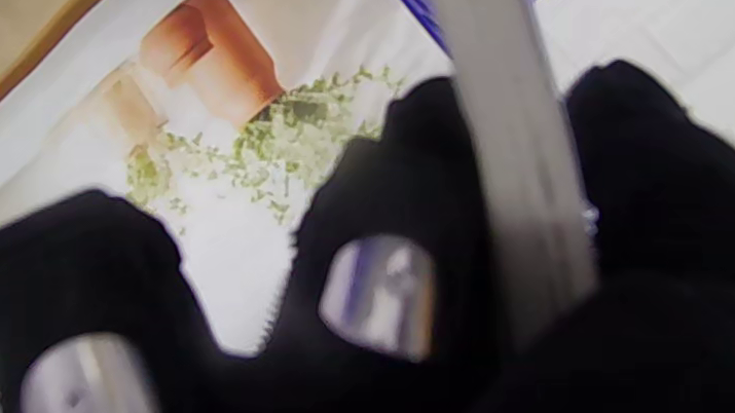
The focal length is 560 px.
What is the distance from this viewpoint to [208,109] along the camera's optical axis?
49.0 cm

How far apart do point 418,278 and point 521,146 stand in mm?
20

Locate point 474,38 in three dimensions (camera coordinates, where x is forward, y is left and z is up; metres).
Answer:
(0.063, -0.012, 0.019)

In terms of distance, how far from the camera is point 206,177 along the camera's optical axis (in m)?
0.50

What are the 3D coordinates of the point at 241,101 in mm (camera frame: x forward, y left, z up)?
(485, 112, 93)

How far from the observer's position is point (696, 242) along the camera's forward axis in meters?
0.07

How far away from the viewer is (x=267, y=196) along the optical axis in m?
0.50

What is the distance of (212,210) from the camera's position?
0.51m

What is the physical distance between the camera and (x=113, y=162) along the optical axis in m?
0.51

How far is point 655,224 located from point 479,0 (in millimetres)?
35

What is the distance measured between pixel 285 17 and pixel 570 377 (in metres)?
0.46

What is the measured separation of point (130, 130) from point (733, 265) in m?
0.52

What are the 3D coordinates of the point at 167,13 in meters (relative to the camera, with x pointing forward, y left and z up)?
(0.478, 0.178, 0.171)

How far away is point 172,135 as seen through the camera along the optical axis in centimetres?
49.9

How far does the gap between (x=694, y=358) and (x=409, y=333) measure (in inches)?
1.12

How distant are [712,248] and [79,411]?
73 millimetres

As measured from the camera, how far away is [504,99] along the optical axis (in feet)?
0.21

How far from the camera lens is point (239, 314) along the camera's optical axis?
0.52 meters
